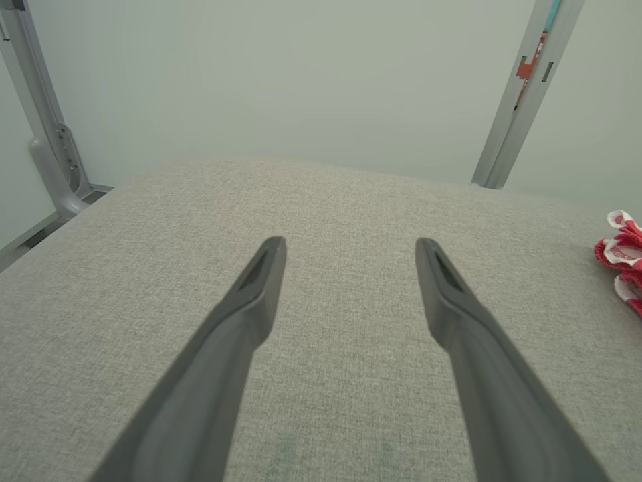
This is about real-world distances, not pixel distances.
How far do you reckon pixel (x=150, y=151) is from pixel (x=465, y=202)?

30.0in

How far do you reckon pixel (x=475, y=83) is from pixel (x=463, y=371)?

26.5in

How far do you reckon pixel (x=96, y=376) is from pixel (x=11, y=233)?

28.5in

How much distance separates the camera from pixel (x=11, y=233)?

27.2in

Tell me how much more distant pixel (x=96, y=376) is than pixel (x=463, y=371).

4.6in

Can you tell how far pixel (x=610, y=333) is from the camera?

8.7in

Please tell me the depth of pixel (x=465, y=202) as seen from the camera.

14.5in

